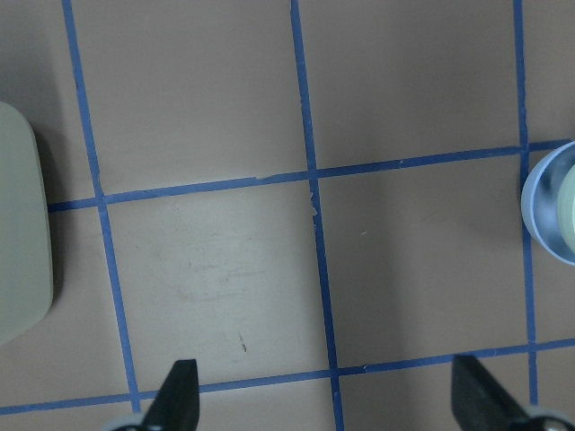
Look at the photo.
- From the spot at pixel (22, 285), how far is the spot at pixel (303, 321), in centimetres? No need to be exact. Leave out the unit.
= 30
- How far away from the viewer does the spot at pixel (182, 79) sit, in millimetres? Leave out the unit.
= 449
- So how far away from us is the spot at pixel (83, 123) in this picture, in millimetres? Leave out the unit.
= 454
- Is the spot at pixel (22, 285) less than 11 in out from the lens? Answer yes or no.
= no
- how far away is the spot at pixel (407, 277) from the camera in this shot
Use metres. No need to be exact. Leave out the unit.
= 0.49
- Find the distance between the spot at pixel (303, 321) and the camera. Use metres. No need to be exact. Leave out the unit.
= 0.50
